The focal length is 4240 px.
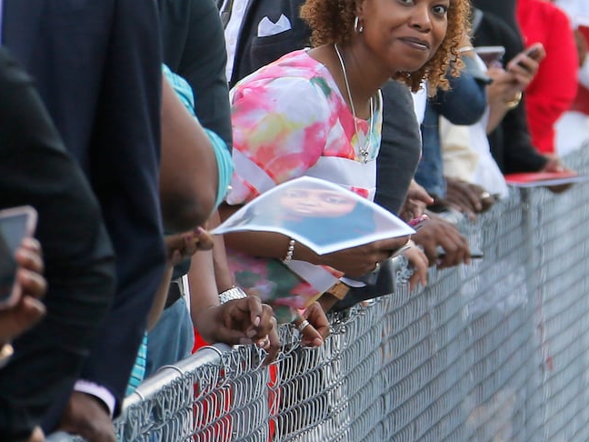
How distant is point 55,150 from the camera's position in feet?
19.5

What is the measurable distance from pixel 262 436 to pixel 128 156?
130cm

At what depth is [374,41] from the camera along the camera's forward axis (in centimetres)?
983

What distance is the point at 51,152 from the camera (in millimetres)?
5937

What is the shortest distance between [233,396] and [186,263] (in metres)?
1.02

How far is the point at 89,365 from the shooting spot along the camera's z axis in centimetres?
633

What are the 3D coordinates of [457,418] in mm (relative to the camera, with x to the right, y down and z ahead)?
(425, 515, 11071)

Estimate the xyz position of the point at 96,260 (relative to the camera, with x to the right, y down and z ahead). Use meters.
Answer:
(-0.28, 0.06, 6.07)

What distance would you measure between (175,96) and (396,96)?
316 centimetres

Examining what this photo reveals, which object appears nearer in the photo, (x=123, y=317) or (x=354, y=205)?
(x=123, y=317)

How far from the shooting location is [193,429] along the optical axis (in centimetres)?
697

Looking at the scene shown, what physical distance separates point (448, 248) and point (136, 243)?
3.97 meters

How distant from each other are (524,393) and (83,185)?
682cm

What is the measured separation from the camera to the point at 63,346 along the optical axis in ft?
19.6

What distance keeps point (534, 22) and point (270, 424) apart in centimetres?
741

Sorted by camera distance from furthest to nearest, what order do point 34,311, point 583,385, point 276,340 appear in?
point 583,385, point 276,340, point 34,311

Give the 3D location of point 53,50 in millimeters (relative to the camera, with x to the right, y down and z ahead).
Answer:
(-365, -258, 6407)

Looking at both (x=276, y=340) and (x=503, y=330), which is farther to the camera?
(x=503, y=330)

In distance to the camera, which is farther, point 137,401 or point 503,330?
point 503,330

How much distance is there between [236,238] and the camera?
30.1 feet

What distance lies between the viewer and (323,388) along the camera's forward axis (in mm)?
8526

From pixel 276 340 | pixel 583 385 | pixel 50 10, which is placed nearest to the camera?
pixel 50 10

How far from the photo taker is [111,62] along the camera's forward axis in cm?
651
